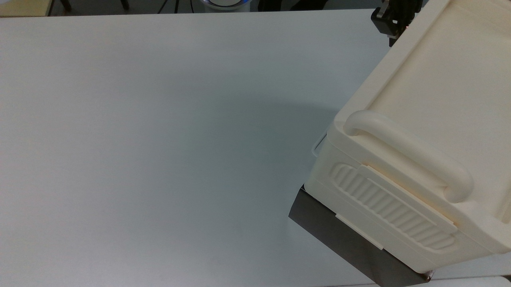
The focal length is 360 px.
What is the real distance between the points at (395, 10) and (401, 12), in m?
0.011
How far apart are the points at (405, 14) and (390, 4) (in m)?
0.044
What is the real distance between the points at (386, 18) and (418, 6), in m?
0.105
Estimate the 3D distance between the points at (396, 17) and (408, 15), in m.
0.034
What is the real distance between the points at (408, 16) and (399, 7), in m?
0.047
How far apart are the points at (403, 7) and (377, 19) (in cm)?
4.6
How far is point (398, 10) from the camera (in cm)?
57.0
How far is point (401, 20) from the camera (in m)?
0.580
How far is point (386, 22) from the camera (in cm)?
55.5
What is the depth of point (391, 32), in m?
0.580
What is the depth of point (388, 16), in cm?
55.2
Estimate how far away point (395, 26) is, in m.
0.594
